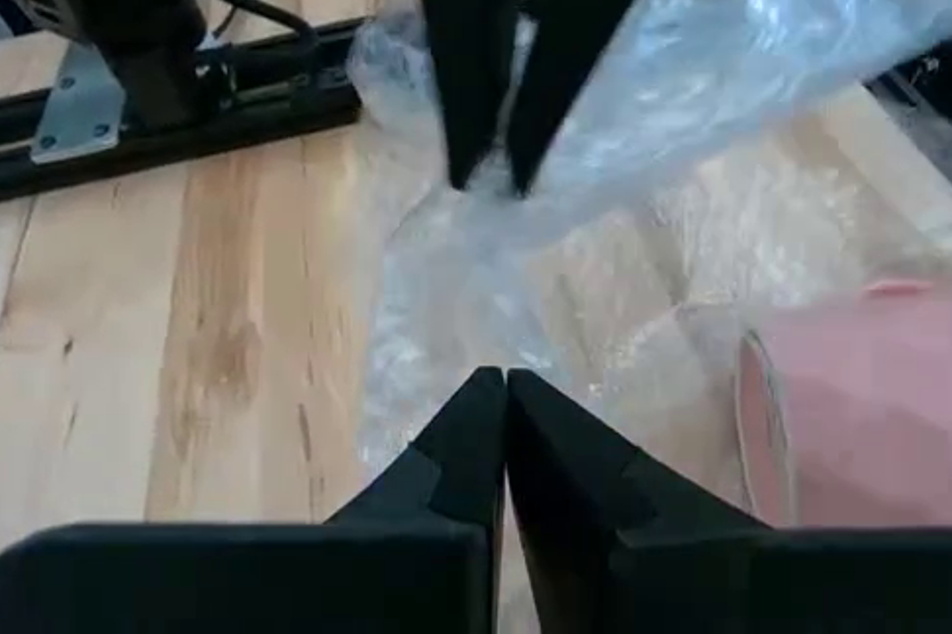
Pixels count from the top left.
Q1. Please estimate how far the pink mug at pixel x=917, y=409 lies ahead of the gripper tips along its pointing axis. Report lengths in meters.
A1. 0.08 m

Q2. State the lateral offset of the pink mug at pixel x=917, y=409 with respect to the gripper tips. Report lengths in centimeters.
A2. 14 cm to the right

